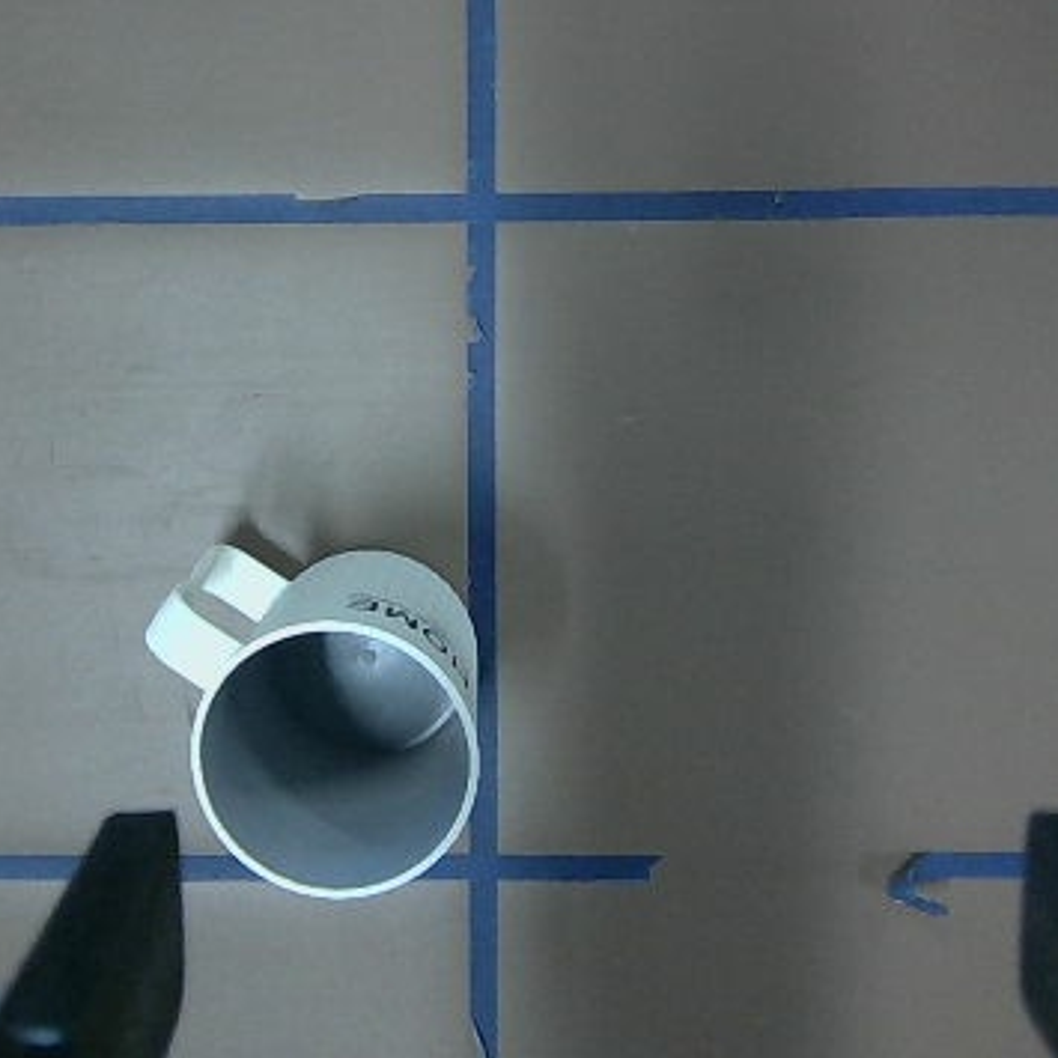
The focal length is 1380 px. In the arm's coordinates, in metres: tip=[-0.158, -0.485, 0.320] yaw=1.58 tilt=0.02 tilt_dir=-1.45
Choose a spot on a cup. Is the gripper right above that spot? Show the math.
Cup: pixel (338, 755)
Spot straight below the gripper: (539, 415)
Gap right in the picture ≈ -0.071 m
Gap up in the picture ≈ -0.117 m
Picture right, in the arm's axes = (cos(yaw), sin(yaw)) = (cos(1.58), sin(1.58)) = (-0.009, 1.000)
Picture up, in the arm's axes = (-sin(yaw), cos(yaw)) = (-1.000, -0.009)
Move = gap right × picture right + gap up × picture up = -0.071 × (-0.009, 1.000) + (-0.117) × (-1.000, -0.009) = (0.118, -0.070) m
Goal = tip + move = (-0.158, -0.485) + (0.118, -0.070) = (-0.040, -0.555) m
Distance to move = √(0.118² + (-0.070)²) = 0.137 m
Lined up (within 0.02 m)? 0.137 ≥ 0.02, so no
